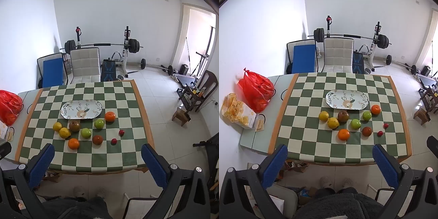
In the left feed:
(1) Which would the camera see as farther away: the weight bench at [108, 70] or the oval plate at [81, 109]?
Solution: The weight bench sits farther back.
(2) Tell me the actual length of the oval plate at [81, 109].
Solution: That's around 0.28 meters.
